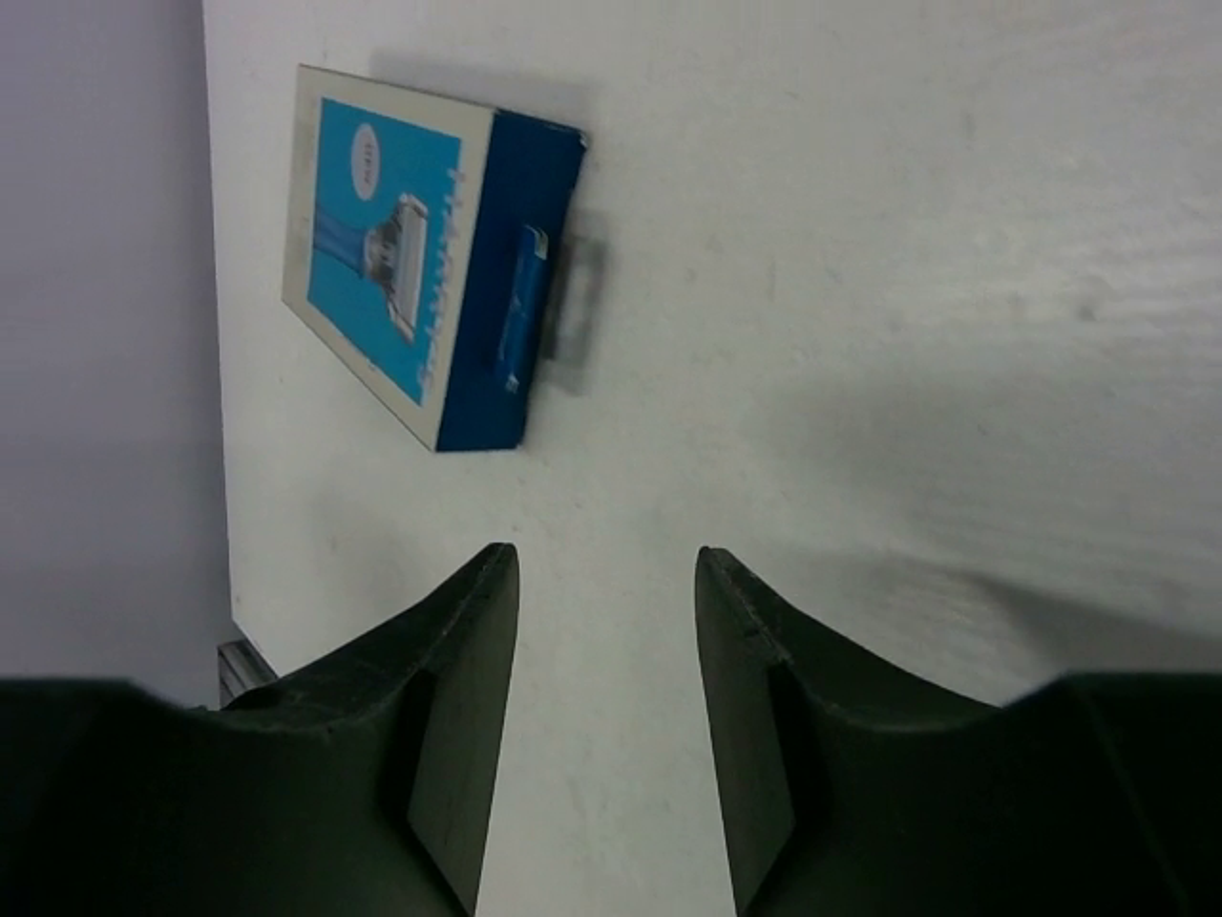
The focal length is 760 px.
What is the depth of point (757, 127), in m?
0.185
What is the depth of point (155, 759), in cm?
4.0
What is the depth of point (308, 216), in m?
0.346
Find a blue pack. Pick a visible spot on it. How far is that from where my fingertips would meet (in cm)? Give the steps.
Where the fingertips would meet: pixel (592, 551), depth ~ 14.9 cm
Blue pack: pixel (426, 199), depth ~ 25.3 cm
Forward = object depth - fingertip depth = 25.3 - 14.9 = 10.4 cm
Right of the fingertips ~ -5.8 cm
Down from the fingertips ~ -10.5 cm
Distance = sqrt(forward**2 + right**2 + down**2) = sqrt(10.4**2 + (-5.8)**2 + (-10.5)**2) = 15.9 cm
